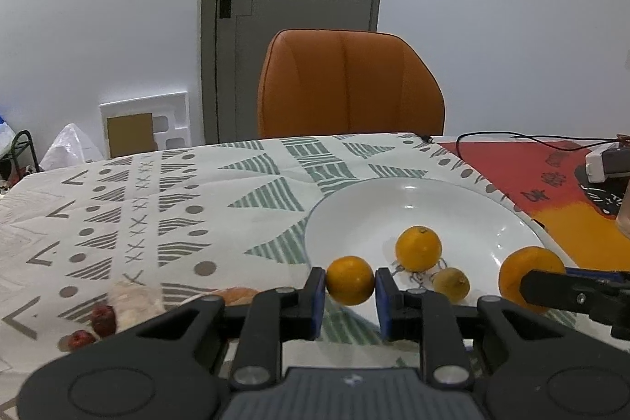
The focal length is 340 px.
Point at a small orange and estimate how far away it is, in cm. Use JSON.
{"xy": [349, 278], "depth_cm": 14.5}
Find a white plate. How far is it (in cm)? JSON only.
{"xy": [361, 220], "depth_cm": 30.9}
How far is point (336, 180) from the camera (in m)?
0.396
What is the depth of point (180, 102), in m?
1.439
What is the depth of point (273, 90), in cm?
64.3
